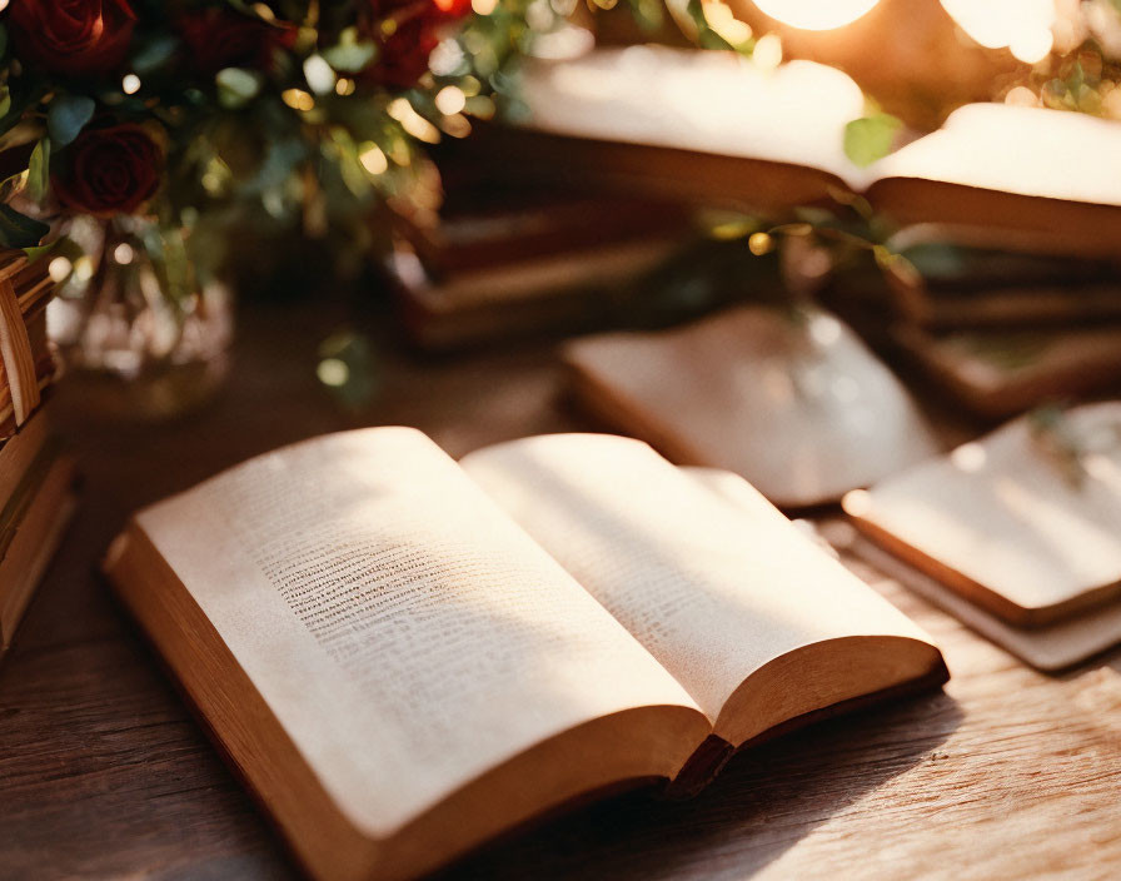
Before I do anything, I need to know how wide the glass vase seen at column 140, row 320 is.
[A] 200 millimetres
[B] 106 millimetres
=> B
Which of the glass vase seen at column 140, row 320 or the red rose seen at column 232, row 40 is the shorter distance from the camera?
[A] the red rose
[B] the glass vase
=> A
